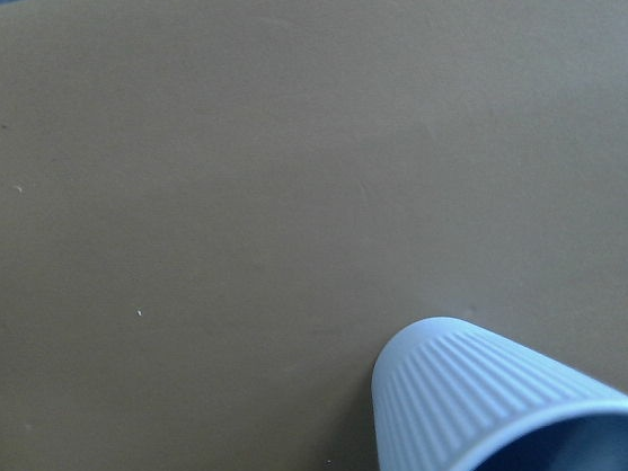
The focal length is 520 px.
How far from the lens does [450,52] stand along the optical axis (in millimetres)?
202

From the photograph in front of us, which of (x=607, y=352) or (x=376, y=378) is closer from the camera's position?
(x=376, y=378)

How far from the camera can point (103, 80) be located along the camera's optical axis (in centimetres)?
19.4

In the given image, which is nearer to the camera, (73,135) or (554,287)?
(73,135)

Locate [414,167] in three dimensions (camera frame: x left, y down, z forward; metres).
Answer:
(-0.040, -0.027, 0.207)

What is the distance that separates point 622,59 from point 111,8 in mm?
198

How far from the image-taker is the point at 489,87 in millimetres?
205

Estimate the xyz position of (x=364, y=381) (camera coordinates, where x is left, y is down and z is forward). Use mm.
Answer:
(-21, 60, 216)

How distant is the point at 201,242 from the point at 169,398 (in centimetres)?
6.4

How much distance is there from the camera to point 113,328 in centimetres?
20.6

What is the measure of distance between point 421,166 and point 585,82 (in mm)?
74

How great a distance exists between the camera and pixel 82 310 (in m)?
0.204

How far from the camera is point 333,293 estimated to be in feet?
0.691

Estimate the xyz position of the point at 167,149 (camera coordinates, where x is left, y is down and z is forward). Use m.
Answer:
(0.055, -0.033, 0.199)

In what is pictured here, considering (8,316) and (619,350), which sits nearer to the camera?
(8,316)

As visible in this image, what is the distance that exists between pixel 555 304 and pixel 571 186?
0.163ft

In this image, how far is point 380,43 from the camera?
0.200 meters

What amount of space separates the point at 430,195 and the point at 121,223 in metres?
0.120

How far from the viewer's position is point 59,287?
202 millimetres

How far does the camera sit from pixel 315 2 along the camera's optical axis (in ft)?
0.644

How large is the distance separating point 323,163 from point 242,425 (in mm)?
111
